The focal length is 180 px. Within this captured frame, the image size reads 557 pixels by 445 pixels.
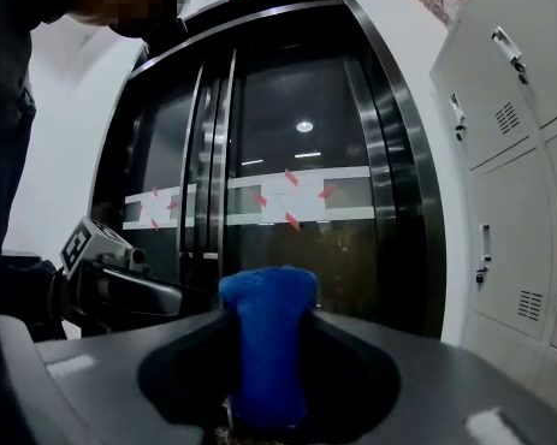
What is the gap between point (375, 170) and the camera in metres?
0.69

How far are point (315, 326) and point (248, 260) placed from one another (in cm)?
69.1

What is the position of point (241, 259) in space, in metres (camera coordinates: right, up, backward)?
(-0.157, -0.156, -0.749)

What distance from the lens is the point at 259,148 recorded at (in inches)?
31.65

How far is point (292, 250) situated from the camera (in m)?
0.72

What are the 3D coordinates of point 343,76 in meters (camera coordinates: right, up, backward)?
(0.351, 0.765, -0.782)

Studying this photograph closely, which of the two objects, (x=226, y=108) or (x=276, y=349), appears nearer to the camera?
(x=276, y=349)

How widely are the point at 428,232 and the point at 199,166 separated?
3.129 feet

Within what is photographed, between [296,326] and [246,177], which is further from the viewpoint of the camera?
[246,177]

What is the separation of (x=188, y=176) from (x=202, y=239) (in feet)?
1.06

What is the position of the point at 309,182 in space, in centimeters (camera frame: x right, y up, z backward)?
(13.3, 17.1, -75.7)

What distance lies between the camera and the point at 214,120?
32.76 inches

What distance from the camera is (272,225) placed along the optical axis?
75.2 cm

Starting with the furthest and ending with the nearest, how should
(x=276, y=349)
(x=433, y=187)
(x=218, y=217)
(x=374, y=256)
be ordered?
1. (x=218, y=217)
2. (x=374, y=256)
3. (x=433, y=187)
4. (x=276, y=349)

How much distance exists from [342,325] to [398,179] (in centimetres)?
76.3

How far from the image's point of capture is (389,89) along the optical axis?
65.3 centimetres

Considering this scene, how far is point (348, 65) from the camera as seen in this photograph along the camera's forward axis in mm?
783

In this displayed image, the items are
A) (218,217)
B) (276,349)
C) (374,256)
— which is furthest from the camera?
(218,217)

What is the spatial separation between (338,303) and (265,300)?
69.1 centimetres

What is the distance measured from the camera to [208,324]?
6.9cm

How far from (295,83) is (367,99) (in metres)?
0.38

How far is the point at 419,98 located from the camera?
0.52 metres
